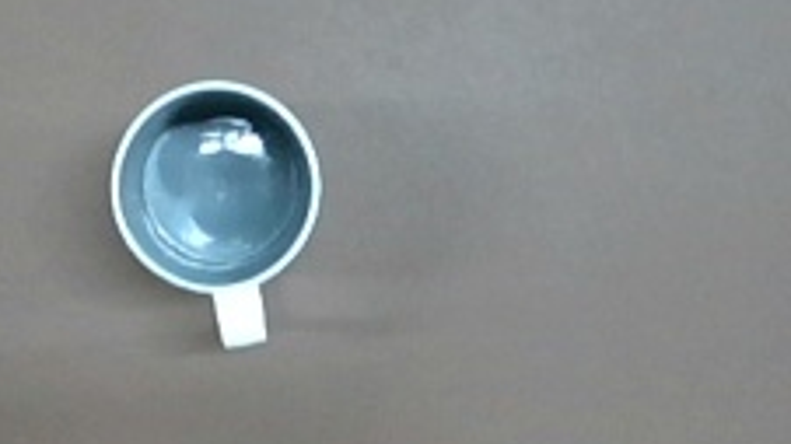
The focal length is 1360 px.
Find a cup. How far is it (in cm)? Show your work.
Position in the image: (218, 187)
Edges: (155, 274), (304, 126)
Size in the image = √((304 − 155)² + (274 − 126)²) = 210 px
Actual size ≈ 8.8 cm
Depth = focal length × actual size ÷ size in the image = 1360 × 8.8 ÷ 210 = 57.0 cm
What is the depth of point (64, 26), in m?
0.615
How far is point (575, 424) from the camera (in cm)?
62.9
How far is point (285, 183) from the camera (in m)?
0.582
